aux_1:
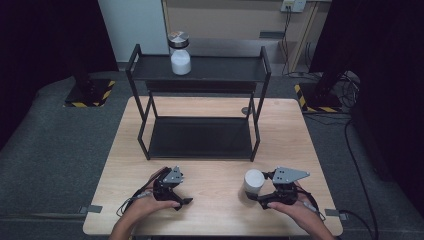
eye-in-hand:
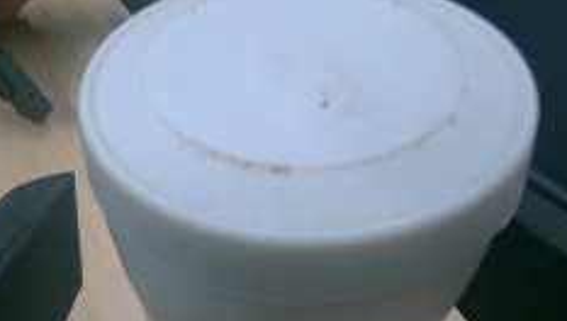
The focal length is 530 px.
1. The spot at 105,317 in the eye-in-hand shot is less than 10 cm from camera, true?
No
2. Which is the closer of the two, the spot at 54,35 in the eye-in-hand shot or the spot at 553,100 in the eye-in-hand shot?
spot at 553,100 in the eye-in-hand shot
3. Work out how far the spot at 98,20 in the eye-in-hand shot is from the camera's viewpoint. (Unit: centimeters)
32
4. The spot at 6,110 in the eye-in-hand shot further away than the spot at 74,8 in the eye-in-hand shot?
No
